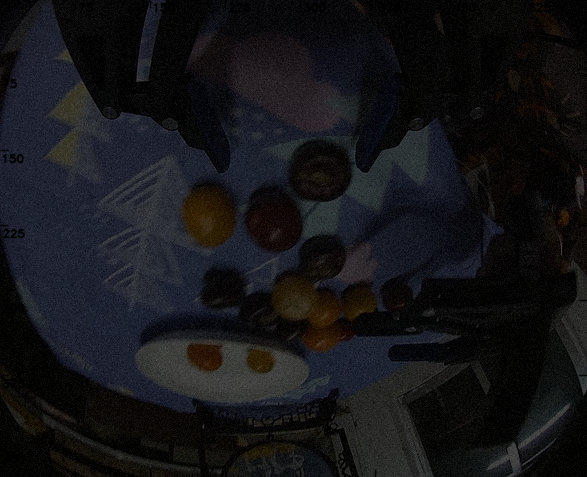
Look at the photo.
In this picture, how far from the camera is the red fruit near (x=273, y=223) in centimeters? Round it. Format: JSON {"value_cm": 14}
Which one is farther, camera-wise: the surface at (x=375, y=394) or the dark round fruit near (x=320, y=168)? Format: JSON {"value": "surface at (x=375, y=394)"}
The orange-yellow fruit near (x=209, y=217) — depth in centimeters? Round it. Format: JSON {"value_cm": 13}
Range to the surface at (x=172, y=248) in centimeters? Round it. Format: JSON {"value_cm": 17}
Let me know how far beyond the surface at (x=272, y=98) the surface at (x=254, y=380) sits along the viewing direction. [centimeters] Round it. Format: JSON {"value_cm": 22}
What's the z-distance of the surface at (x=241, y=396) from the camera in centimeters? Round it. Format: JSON {"value_cm": 33}
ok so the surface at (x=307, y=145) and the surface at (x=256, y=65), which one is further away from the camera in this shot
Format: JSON {"value": "surface at (x=307, y=145)"}
